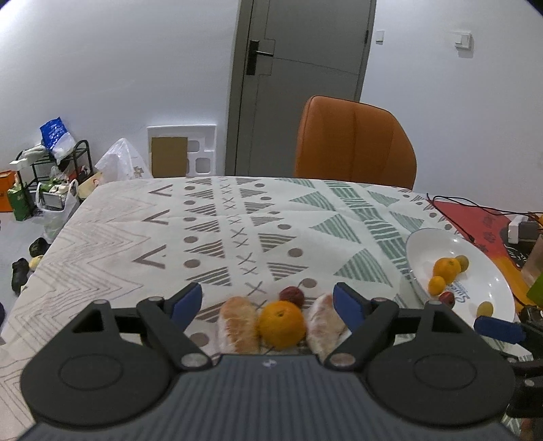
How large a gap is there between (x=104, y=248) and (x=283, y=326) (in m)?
0.243

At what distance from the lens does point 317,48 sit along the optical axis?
4.271ft

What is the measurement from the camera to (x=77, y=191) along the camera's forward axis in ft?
3.958

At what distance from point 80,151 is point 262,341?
1757mm

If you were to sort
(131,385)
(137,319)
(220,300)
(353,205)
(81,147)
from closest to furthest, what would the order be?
(131,385) < (137,319) < (220,300) < (353,205) < (81,147)

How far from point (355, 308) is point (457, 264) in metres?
0.278

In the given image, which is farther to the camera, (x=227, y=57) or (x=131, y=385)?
(x=227, y=57)

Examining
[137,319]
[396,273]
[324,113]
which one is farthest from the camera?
[324,113]

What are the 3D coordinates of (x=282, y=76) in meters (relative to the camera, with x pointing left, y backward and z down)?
(-0.083, -1.392, -0.945)

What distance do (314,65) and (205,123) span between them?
2.632 ft

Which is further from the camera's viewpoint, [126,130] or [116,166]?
[126,130]

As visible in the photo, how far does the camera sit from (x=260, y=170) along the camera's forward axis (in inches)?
68.51

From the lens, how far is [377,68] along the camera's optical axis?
1286mm

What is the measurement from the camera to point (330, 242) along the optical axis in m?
0.334

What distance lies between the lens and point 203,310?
225 mm

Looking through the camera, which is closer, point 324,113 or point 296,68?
point 324,113

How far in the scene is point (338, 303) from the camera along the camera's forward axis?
13.0cm

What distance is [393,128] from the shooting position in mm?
752

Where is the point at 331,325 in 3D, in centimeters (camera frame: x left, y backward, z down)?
(-5.9, -21.9, 9.3)

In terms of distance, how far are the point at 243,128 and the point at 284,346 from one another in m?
1.552

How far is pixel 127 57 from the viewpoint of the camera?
110.9cm

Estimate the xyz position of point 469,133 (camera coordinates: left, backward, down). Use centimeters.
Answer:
(-83.1, -74.6, -38.7)

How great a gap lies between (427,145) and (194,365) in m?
1.318
